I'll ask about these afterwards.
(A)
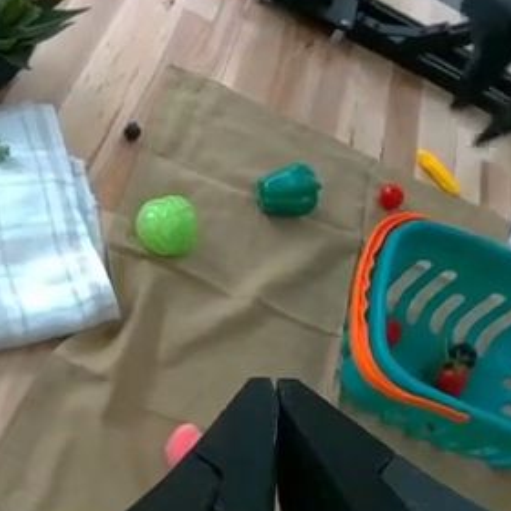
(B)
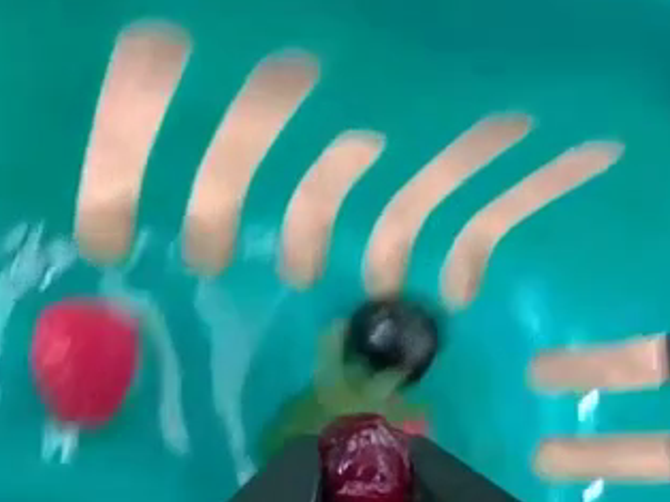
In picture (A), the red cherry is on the right.
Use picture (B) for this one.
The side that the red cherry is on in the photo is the left.
